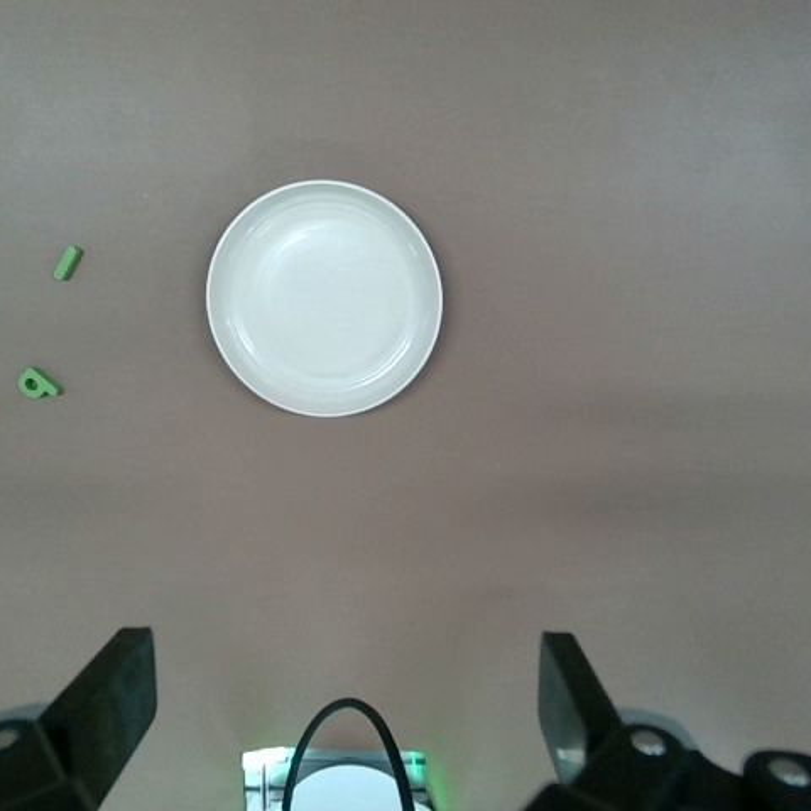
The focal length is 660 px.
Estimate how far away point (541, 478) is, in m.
0.621
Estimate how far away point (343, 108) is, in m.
0.536
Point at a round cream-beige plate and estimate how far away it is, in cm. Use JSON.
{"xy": [326, 299], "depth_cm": 57.3}
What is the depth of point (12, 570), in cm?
63.8
